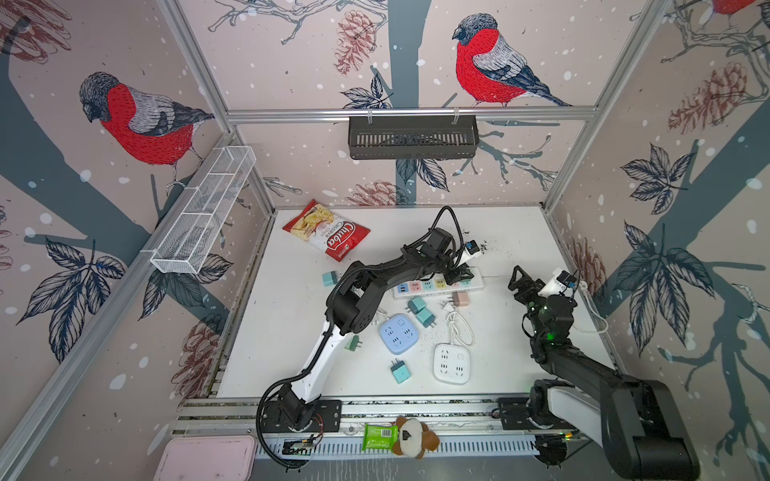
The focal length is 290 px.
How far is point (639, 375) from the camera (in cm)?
81.9
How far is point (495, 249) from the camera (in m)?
1.093
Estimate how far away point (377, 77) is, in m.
0.894
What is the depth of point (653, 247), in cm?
73.7
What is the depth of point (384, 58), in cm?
85.2
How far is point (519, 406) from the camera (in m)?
0.756
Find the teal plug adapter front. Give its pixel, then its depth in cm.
(400, 372), 80.1 cm
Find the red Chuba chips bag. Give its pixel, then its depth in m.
(338, 236), 1.084 m
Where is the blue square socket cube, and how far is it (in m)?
(400, 335), 0.856 m
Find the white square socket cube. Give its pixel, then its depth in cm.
(452, 361), 80.7 cm
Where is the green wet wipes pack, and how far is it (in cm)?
(376, 437), 70.9 cm
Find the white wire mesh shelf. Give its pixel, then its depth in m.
(179, 253), 0.704 m
